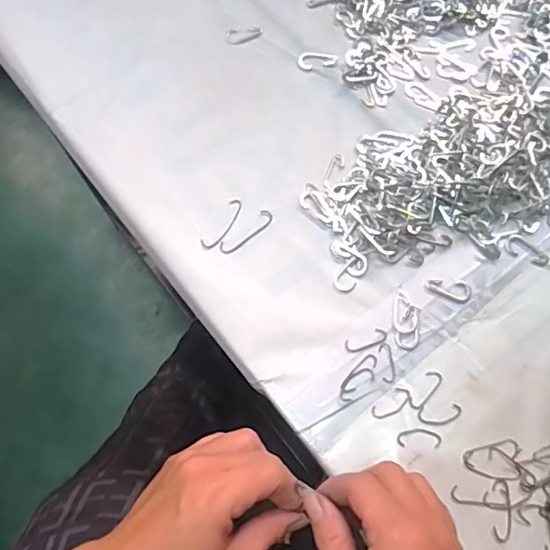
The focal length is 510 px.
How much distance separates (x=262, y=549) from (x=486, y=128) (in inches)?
15.30

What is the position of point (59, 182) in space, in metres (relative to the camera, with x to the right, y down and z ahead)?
(-0.580, -0.247, 1.390)

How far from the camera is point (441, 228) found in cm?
42.9

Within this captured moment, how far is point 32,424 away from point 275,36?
1018 mm

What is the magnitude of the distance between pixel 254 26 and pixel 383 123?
17.1 cm

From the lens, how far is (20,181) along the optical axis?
1.423 meters

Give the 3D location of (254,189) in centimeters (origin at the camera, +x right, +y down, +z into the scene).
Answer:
(-1.8, -7.6, 45.2)

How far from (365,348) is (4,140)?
4.712 ft

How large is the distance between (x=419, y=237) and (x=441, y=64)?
194 mm

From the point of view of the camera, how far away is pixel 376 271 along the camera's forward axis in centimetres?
42.1

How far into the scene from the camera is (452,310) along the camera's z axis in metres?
0.407

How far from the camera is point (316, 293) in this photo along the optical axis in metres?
0.417

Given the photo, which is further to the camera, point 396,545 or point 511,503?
point 511,503

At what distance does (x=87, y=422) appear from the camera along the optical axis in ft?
3.786

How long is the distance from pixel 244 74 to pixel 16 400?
101.0 cm

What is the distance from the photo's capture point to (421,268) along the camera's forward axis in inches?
16.60

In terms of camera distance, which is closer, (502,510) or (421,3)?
(502,510)

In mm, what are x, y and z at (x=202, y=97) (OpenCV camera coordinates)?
(-69, -169, 492)

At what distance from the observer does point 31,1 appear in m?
0.536

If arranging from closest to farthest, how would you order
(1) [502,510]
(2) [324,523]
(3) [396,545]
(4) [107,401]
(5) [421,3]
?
(3) [396,545] < (2) [324,523] < (1) [502,510] < (5) [421,3] < (4) [107,401]

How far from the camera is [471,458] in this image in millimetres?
367

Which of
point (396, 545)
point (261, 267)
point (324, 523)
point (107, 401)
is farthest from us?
point (107, 401)

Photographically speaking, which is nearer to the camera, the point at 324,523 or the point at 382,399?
the point at 324,523
